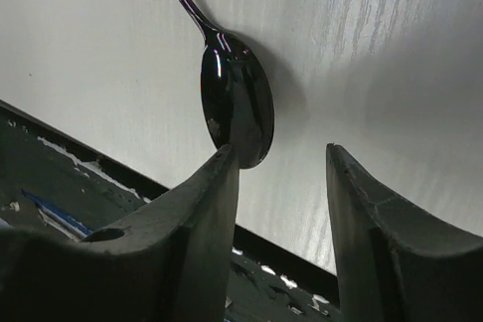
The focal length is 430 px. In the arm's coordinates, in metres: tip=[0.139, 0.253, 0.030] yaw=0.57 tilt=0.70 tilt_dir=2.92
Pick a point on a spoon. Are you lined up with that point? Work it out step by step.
Spoon: at (237, 103)
Going straight down, the gripper lands at: (313, 125)
Gap right in the picture ≈ -0.025 m
Gap up in the picture ≈ 0.009 m
Picture right, in the arm's axes = (cos(yaw), sin(yaw)) = (cos(0.57), sin(0.57)) = (0.842, 0.540)
Picture up, in the arm's axes = (-sin(yaw), cos(yaw)) = (-0.540, 0.842)
Move = gap right × picture right + gap up × picture up = -0.025 × (0.842, 0.540) + 0.009 × (-0.540, 0.842) = (-0.026, -0.006) m
Target = tip + move = (0.139, 0.253) + (-0.026, -0.006) = (0.113, 0.247) m
Length of the move = √((-0.026)² + (-0.006)²) = 0.027 m
Lined up (within 0.02 m)? 0.027 ≥ 0.02, so no
